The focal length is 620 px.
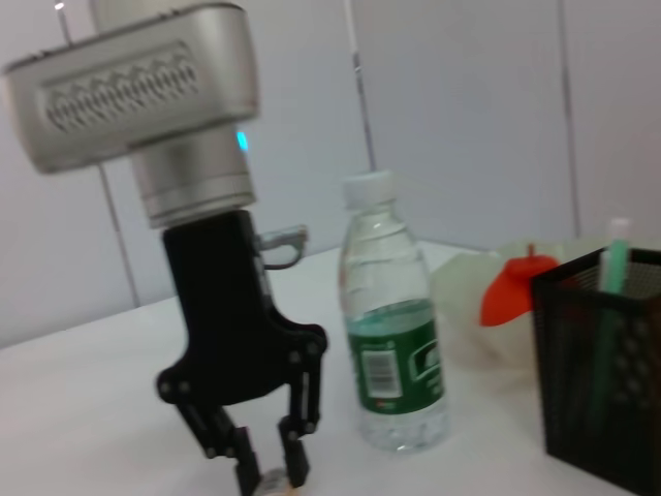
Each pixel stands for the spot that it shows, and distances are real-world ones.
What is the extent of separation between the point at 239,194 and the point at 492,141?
1.734 feet

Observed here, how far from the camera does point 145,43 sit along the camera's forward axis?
25.8cm

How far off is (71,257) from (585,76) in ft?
2.170

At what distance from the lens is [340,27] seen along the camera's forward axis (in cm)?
95.0

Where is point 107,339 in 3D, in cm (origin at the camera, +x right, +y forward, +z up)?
(-27.6, 75.6, -10.8)

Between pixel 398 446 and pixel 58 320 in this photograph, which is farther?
pixel 58 320

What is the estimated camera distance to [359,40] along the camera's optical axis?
0.954 m

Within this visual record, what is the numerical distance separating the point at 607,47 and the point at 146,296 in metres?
0.654

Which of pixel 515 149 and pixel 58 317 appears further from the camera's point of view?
pixel 58 317

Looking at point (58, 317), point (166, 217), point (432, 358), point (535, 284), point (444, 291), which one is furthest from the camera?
point (58, 317)

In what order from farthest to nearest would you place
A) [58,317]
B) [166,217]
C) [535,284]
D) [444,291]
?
[58,317], [444,291], [535,284], [166,217]

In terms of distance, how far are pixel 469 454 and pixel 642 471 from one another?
103mm

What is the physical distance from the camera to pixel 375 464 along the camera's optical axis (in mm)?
397

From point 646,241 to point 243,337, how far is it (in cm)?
45.2

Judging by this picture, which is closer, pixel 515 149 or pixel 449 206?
pixel 515 149

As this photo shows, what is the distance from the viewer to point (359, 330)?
1.277 feet

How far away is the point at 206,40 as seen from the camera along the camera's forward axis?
258mm

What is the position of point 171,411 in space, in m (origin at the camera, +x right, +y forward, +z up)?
(-0.139, 0.527, -0.136)

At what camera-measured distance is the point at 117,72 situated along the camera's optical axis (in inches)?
10.22

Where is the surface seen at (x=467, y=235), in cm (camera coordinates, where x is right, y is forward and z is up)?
(17.7, 85.4, 2.0)

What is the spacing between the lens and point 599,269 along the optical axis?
0.374 meters

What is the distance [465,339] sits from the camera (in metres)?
0.539

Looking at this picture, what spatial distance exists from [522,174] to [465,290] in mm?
222
